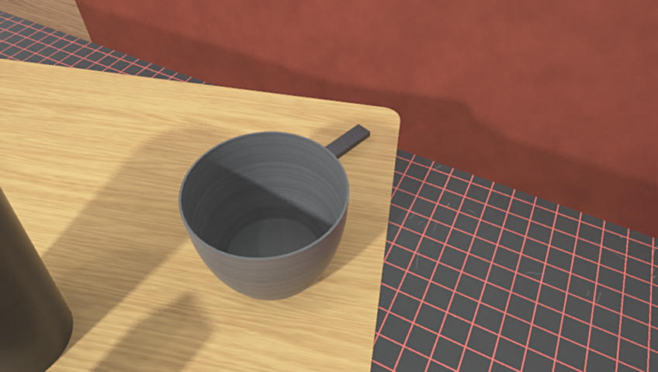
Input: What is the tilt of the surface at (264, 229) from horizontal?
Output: 0 deg.
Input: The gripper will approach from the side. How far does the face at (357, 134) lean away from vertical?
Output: 89 deg.
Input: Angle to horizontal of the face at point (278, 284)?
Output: 83 deg.
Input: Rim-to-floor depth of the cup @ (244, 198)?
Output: 63 millimetres.
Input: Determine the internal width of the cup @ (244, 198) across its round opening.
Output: 83 millimetres.
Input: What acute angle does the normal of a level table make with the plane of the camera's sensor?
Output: 49 deg.
